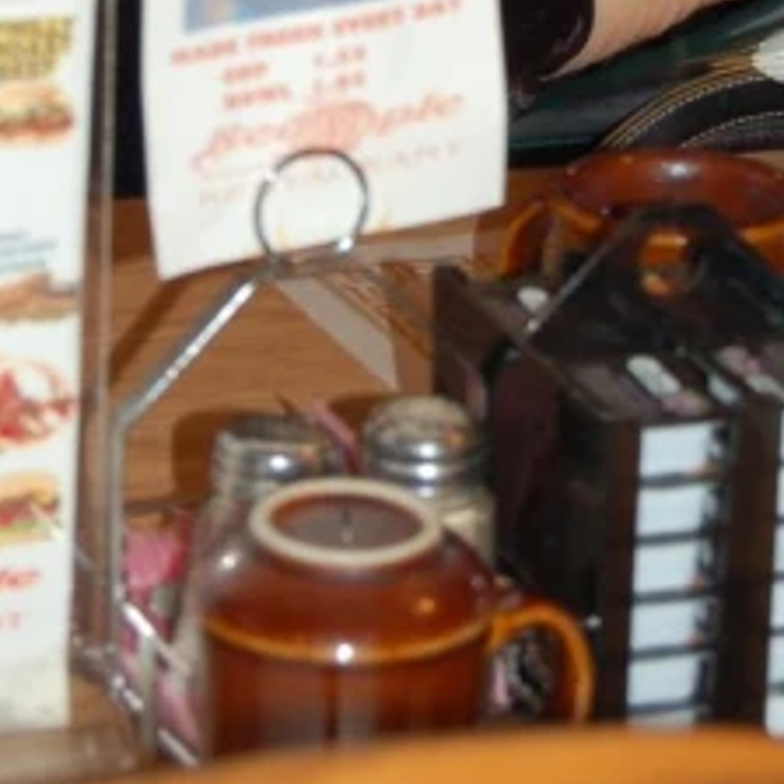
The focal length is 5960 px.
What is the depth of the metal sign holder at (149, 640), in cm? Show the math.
Endpoints: (336, 146), (145, 738)
Physical size ~ 16.3 cm
Size in pixels = sqrt((336 - 145)**2 + (738 - 146)**2) = 622 px
Distance = focal length * physical size / size in pixels = 5960 * 16.3 / 622 = 156.2 cm
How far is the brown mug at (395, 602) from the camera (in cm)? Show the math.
Endpoints: (201, 647), (589, 649)
Physical size ~ 9.5 cm
Size in pixels = sqrt((589 - 201)**2 + (649 - 647)**2) = 388 px
Distance = focal length * physical size / size in pixels = 5960 * 9.5 / 388 = 145.9 cm
